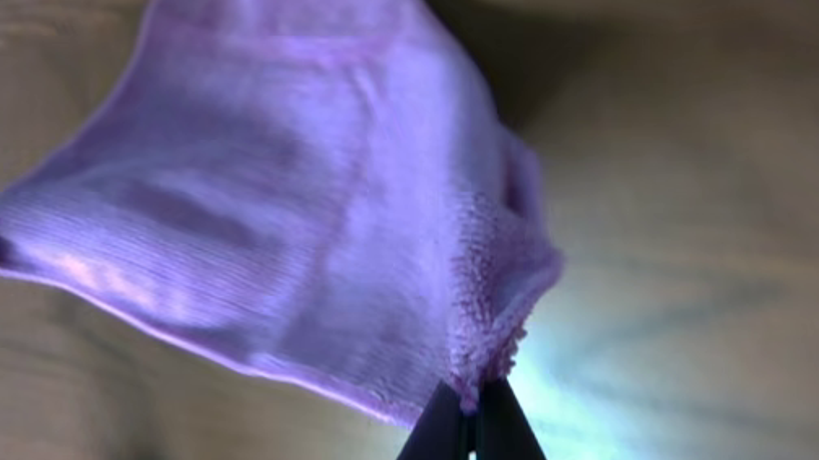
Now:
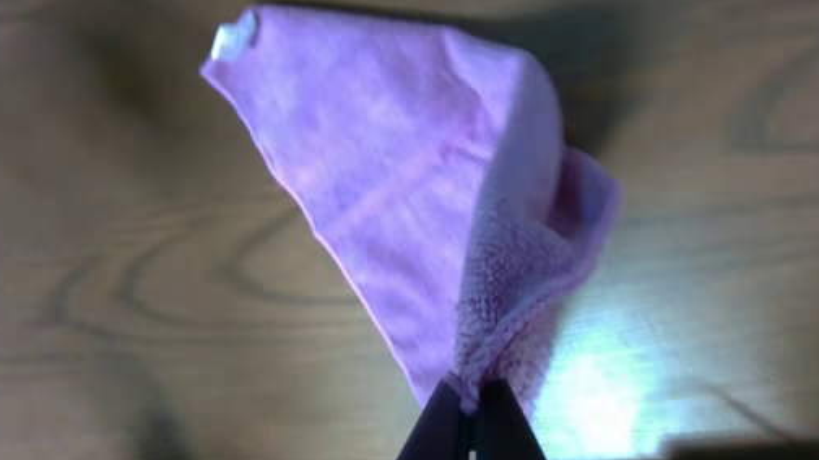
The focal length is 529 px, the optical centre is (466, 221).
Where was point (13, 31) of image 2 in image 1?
[102, 22]
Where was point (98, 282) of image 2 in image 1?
hidden
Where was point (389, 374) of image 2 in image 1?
out of view
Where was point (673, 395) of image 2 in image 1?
out of view
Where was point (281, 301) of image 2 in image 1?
hidden
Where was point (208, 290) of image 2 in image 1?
hidden
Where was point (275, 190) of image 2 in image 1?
hidden
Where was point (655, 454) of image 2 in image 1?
out of view
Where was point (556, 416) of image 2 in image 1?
out of view
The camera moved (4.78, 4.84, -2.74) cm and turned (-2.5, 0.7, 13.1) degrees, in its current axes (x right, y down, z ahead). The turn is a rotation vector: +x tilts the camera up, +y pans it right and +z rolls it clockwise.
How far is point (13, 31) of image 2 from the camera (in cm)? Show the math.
Same point in image 1: (102, 22)
Lens distortion: small
Corrected for the turn = (102, 22) rotated by (2.5, -0.7, -13.1) degrees = (48, 85)
Disparity in y = 85 - 31 = 54 px
Pixels from centre = 85 - 221 = -136 px
Depth = (focal length * move down - pixels from centre * move ahead) / disparity = (529 * 4.84 - (-136) * (-2.74)) / 54 = (2560.36 - 372.64) / 54 = 2187.72 / 54 = 40.5 cm
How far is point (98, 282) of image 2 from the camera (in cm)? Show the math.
Same point in image 1: hidden, so can't triangulate
Depth ≈ 41.8 cm
